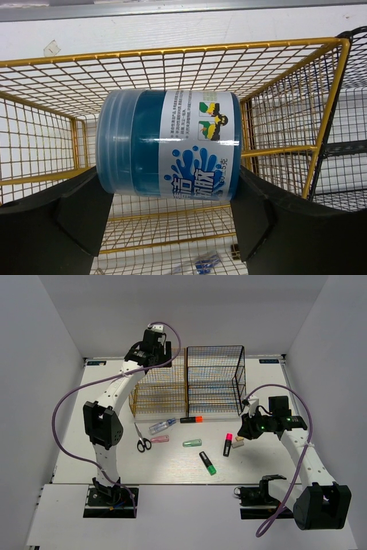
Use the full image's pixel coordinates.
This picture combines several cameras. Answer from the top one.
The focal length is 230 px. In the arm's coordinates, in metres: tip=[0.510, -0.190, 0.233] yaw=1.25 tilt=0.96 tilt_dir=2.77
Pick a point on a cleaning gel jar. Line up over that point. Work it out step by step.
Cleaning gel jar: pixel (169, 151)
Going straight down, the gripper lands at: (171, 164)
Gap right in the image ~ -0.003 m
Gap up in the image ~ 0.008 m
Image right, in the arm's axes = (cos(yaw), sin(yaw)) = (cos(1.25), sin(1.25)) = (0.315, 0.949)
Image up, in the arm's axes = (-sin(yaw), cos(yaw)) = (-0.949, 0.315)
Move = gap right * image right + gap up * image up = -0.003 * (0.315, 0.949) + 0.008 * (-0.949, 0.315) = (-0.009, 0.000) m
Goal = tip + move = (0.510, -0.190) + (-0.009, 0.000) = (0.501, -0.190) m
Length of the move = sqrt((-0.009)**2 + 0.000**2) = 0.009 m
Already lined up (within 0.02 m)? 0.009 < 0.02, so yes
